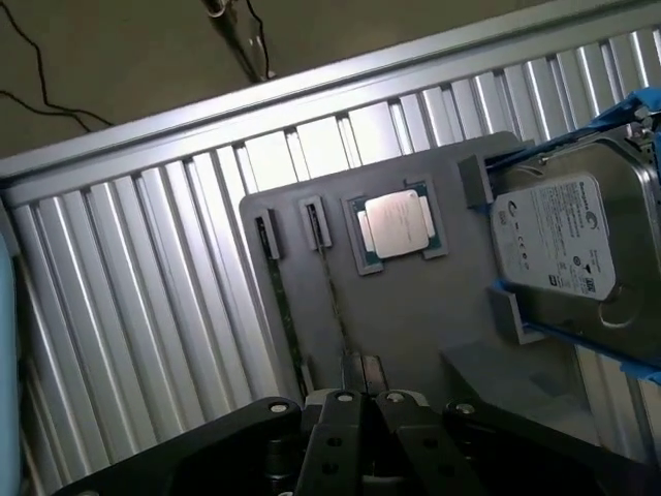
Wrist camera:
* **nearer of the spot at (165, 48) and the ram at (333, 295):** The ram at (333, 295).
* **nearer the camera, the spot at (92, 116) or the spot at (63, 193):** The spot at (63, 193).
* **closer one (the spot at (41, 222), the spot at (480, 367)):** The spot at (480, 367).
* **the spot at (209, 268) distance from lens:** 11.9 inches.
